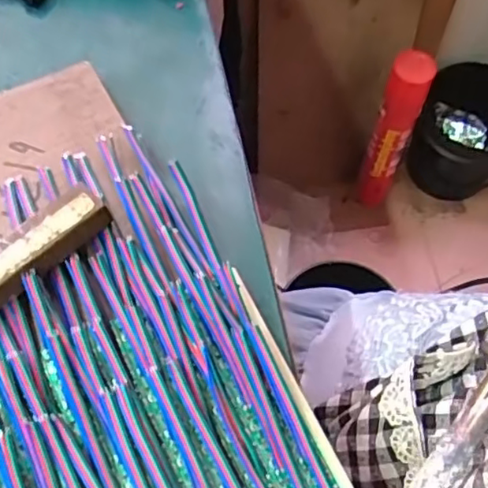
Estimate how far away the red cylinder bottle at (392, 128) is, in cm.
109.9
